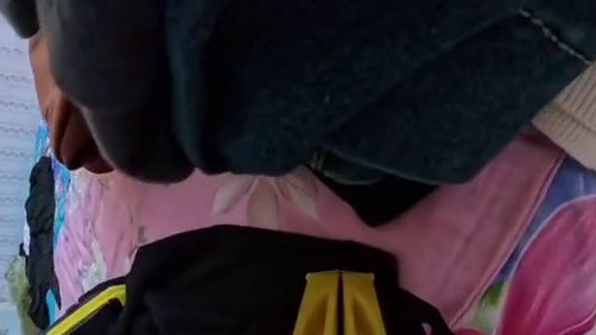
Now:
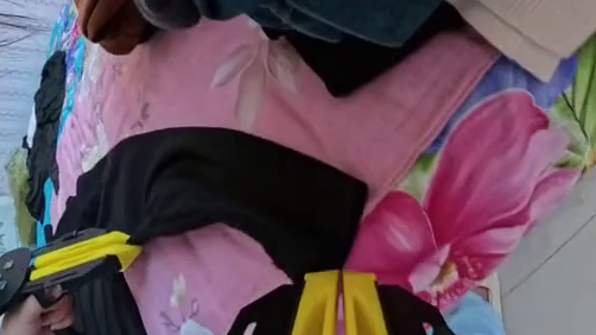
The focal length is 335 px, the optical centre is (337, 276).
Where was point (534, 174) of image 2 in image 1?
out of view
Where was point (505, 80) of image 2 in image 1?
[575, 186]
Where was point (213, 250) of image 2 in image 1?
out of view
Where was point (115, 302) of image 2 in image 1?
out of view
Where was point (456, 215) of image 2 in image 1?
out of view
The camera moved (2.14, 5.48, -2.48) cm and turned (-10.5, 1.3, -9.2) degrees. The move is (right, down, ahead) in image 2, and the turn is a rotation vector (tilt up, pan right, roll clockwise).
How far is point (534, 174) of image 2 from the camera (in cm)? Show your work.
Match in image 1: out of view, so can't triangulate
Estimated depth: about 16.6 cm
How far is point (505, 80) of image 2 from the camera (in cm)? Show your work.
Match in image 1: (575, 186)
Lens distortion: too large to triangulate
Estimated depth: about 14.1 cm
